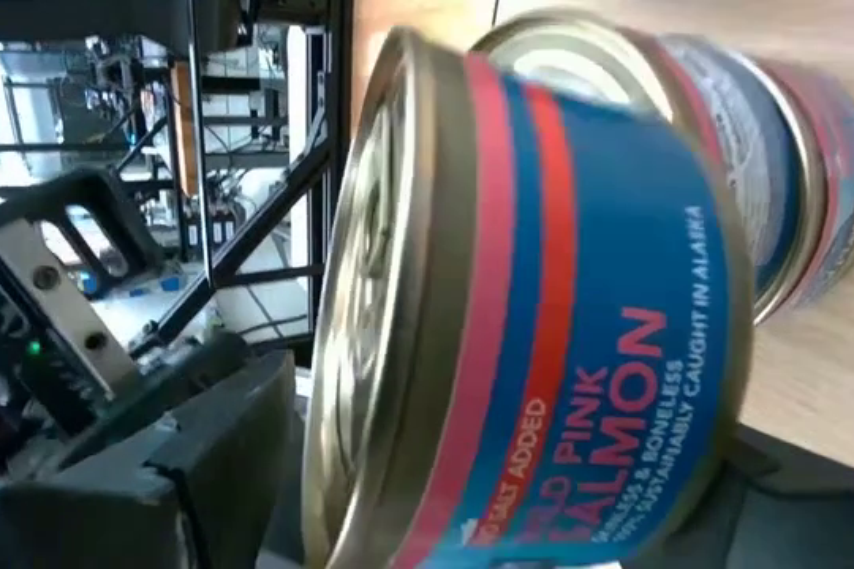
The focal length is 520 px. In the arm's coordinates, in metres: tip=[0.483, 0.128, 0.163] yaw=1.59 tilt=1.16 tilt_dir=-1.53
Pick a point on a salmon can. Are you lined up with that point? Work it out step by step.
Salmon can: at (536, 318)
Going straight down, the gripper lands at: (784, 292)
Offset right in the image ≈ 0.042 m, ignoring height (the point only appears left of the landing spot because of the viewpoint)
Offset up in the image ≈ 0.032 m, ignoring height (the point only appears below the landing spot because of the viewpoint)
Image right, in the arm's axes = (cos(yaw), sin(yaw)) = (cos(1.59), sin(1.59)) = (-0.019, 1.000)
Image up, in the arm's axes = (-sin(yaw), cos(yaw)) = (-1.000, -0.019)
Move = offset right * image right + offset up * image up = 0.042 * (-0.019, 1.000) + 0.032 * (-1.000, -0.019) = (-0.033, 0.041) m
New position = tip + move = (0.483, 0.128) + (-0.033, 0.041) = (0.450, 0.169) m
Length of the move = sqrt((-0.033)^2 + 0.041^2) = 0.053 m
Lined up (within 0.02 m)? 0.053 >= 0.02, so no
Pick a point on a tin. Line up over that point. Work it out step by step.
Tin: at (846, 139)
Going straight down, the gripper lands at: (784, 292)
Offset right in the image ≈ 0.009 m
Offset up in the image ≈ 0.045 m
Image right, in the arm's axes = (cos(yaw), sin(yaw)) = (cos(1.59), sin(1.59)) = (-0.019, 1.000)
Image up, in the arm's axes = (-sin(yaw), cos(yaw)) = (-1.000, -0.019)
Move = offset right * image right + offset up * image up = 0.009 * (-0.019, 1.000) + 0.045 * (-1.000, -0.019) = (-0.045, 0.008) m
New position = tip + move = (0.483, 0.128) + (-0.045, 0.008) = (0.438, 0.136) m
Length of the move = sqrt((-0.045)^2 + 0.008^2) = 0.046 m
Lined up before the move (within 0.02 m)? 0.046 >= 0.02, so no
